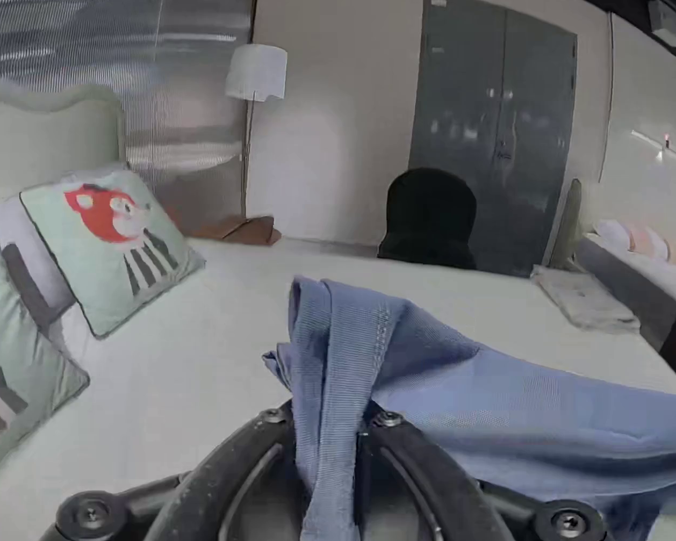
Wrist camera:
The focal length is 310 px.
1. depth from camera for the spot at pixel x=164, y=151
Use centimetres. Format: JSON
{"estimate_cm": 136.5}
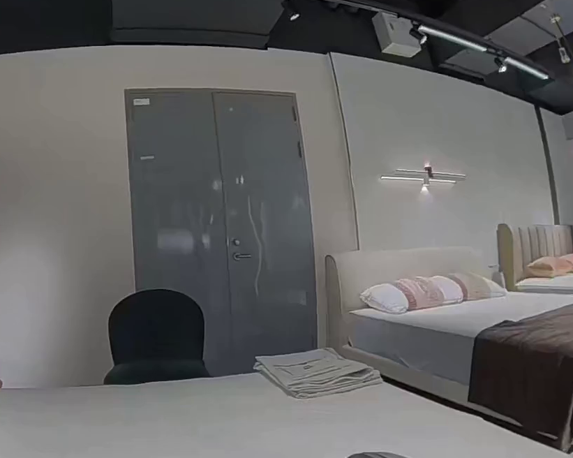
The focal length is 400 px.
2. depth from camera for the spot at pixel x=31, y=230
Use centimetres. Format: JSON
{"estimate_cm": 233.6}
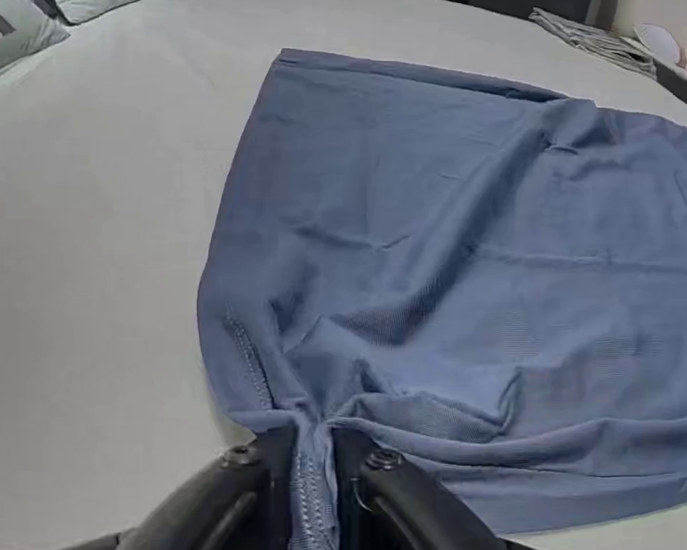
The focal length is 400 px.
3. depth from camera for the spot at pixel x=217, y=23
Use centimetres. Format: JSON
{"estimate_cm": 54.3}
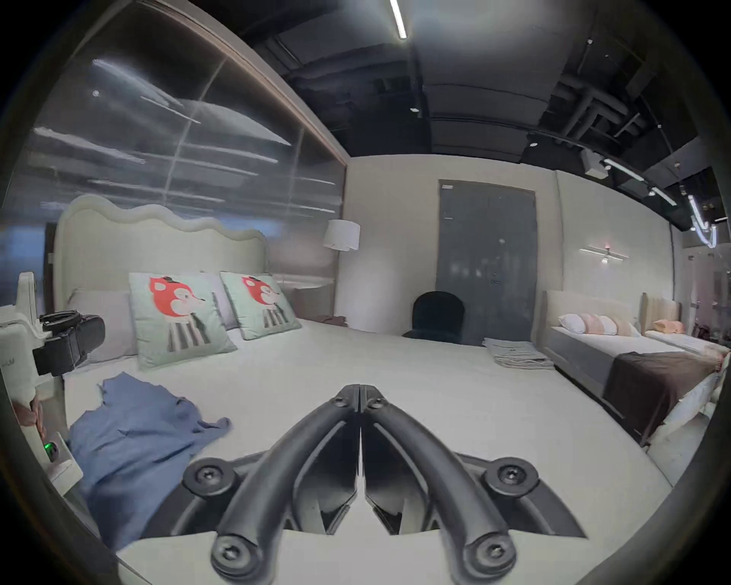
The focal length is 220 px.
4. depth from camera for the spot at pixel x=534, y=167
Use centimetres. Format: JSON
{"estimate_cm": 215.1}
